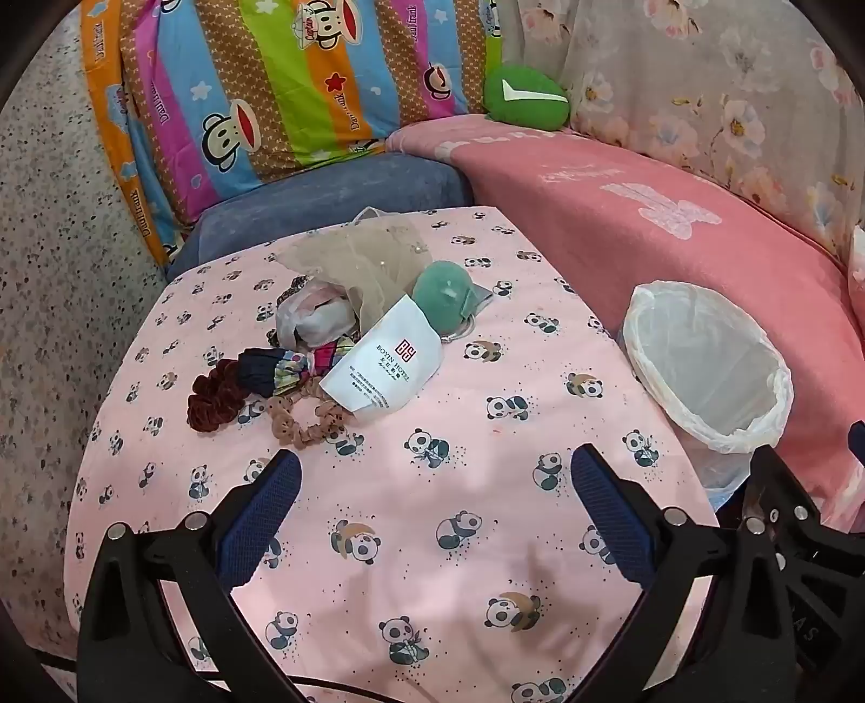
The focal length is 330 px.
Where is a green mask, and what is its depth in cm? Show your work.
Position in the image: (446, 295)
Endpoints: (420, 274), (471, 319)
Apparent span = sqrt((471 - 420)^2 + (319 - 274)^2) = 68 px
Actual span: about 6.9 cm
Depth = focal length * actual span / apparent span = 330 * 6.9 / 68 = 33.5 cm
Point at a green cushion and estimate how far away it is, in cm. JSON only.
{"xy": [527, 97], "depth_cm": 99.0}
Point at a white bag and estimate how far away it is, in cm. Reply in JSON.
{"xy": [708, 362], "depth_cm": 37.4}
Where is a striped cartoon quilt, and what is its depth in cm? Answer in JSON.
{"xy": [270, 97], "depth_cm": 67.3}
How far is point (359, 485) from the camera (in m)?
0.23
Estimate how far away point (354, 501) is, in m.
0.22
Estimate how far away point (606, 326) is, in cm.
56.0
